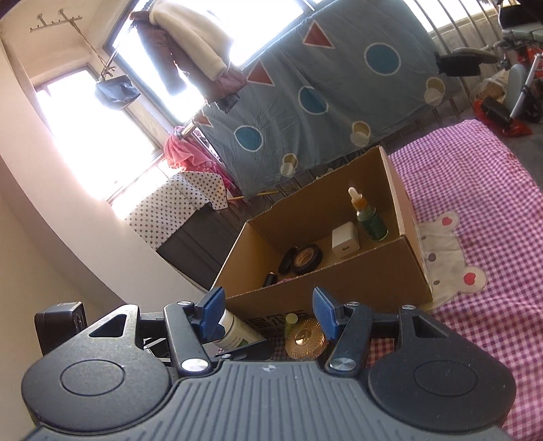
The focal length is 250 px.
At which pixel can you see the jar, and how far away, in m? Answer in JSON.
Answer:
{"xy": [305, 343], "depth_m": 0.272}

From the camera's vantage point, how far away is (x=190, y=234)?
4.241 ft

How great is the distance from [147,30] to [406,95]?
1.41m

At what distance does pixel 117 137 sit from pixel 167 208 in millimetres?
1114

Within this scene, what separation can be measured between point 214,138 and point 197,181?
21.10 inches

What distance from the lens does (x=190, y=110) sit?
191.8 centimetres

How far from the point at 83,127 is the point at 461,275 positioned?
7.376 ft

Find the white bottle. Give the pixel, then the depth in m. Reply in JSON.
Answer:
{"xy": [238, 332], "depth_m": 0.314}

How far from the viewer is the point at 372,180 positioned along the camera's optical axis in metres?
0.38

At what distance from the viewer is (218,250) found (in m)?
1.40

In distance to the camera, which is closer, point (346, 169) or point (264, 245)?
point (346, 169)

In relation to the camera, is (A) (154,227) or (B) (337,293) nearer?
(B) (337,293)

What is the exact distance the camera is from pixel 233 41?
986 mm

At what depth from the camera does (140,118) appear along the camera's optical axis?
193.8 cm

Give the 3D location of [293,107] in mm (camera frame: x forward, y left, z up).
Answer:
(1450, -146, 767)

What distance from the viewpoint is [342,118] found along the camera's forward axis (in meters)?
1.40

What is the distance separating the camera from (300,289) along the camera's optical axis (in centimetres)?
27.0

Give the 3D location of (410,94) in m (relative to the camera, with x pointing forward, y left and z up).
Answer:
(1.140, -0.810, 0.784)

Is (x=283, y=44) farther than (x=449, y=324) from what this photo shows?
Yes
